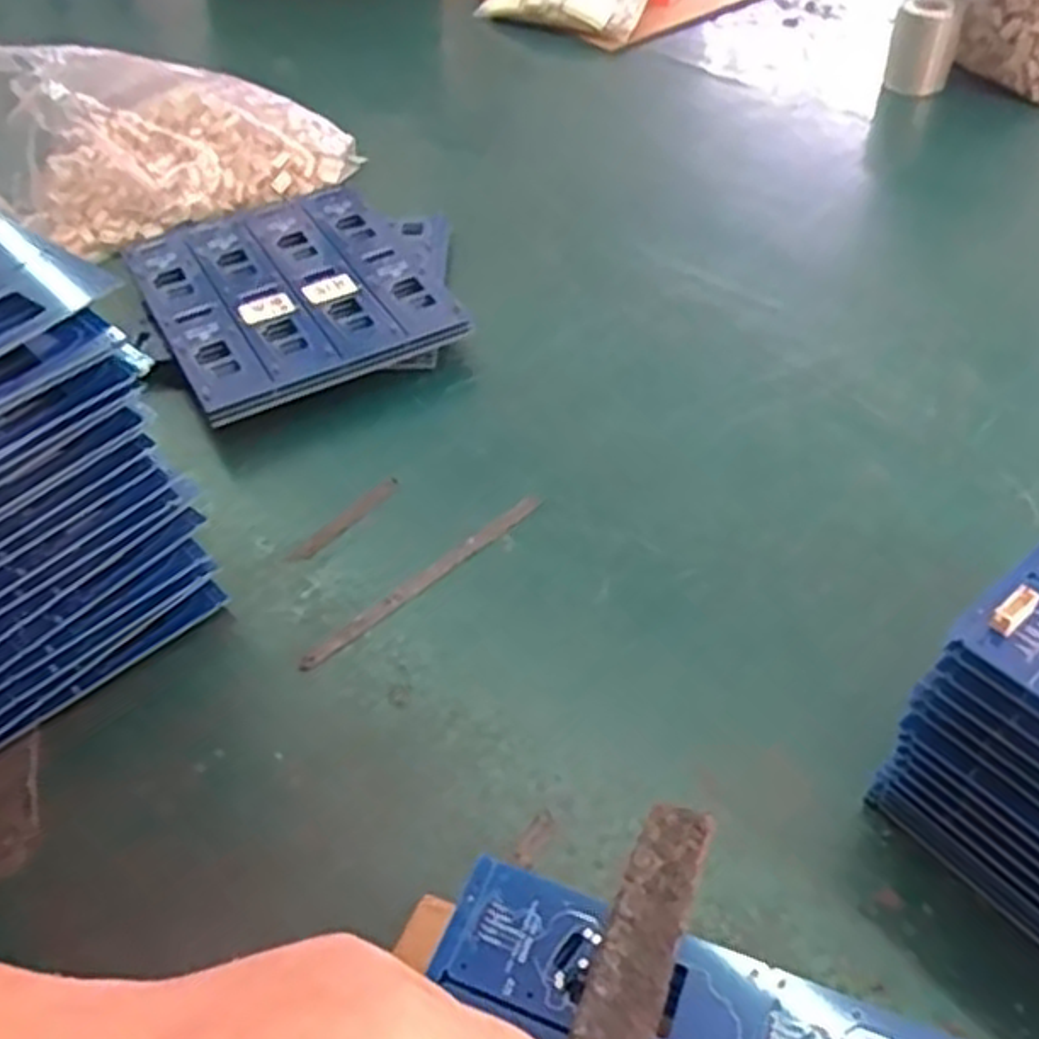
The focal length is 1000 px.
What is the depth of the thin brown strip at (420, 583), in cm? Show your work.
Endpoints: (299, 669), (538, 499)
Actual size ≈ 14.3 cm
Apparent size = sqrt((538 - 299)^2 + (669 - 499)^2) = 293 px
Depth = focal length * actual size / apparent size = 1000 * 14.3 / 293 = 48.8 cm
